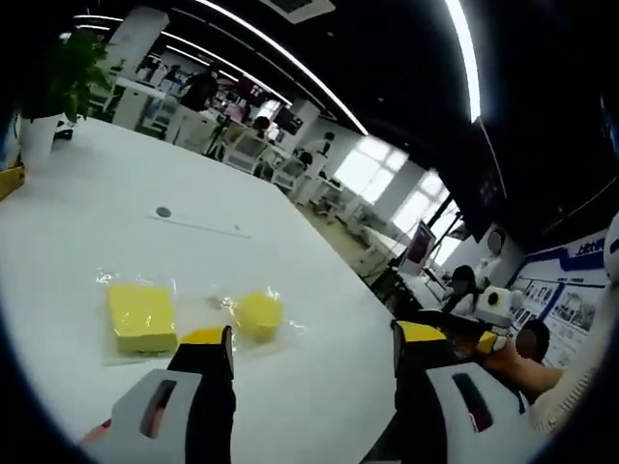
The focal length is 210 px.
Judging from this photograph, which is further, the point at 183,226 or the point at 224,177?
the point at 224,177

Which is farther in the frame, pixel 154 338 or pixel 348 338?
pixel 348 338

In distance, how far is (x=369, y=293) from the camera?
29.11 inches

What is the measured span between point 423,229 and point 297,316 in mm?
701

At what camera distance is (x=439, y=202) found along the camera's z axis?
4.217 metres

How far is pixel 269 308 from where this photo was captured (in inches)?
12.64

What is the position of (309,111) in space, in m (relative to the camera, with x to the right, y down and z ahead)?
(-0.152, -3.964, 5.908)

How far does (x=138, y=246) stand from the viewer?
262mm

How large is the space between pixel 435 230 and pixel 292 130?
3757mm

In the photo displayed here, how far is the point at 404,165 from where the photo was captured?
4.862 metres

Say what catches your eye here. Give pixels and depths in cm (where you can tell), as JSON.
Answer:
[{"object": "round block", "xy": [257, 314], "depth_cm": 29.4}, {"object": "square block", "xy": [141, 316]}, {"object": "white bench", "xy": [87, 232]}]

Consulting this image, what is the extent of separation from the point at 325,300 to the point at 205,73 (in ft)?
9.207

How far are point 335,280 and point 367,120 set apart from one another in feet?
17.527

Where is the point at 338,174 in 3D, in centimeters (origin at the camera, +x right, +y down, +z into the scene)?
(75.2, -171.3, 588.6)

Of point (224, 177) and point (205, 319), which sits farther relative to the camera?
point (224, 177)

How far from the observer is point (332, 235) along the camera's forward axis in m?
4.184

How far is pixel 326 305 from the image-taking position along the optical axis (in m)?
0.502

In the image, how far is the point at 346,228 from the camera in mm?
5364
